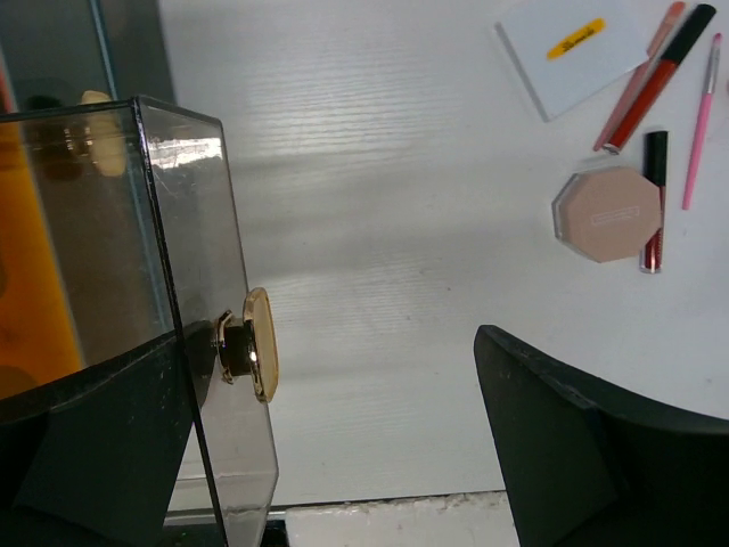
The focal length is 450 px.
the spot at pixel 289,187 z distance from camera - 0.335 m
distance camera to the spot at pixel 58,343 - 0.185 m
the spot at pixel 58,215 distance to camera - 0.191 m
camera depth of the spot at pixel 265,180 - 0.334 m
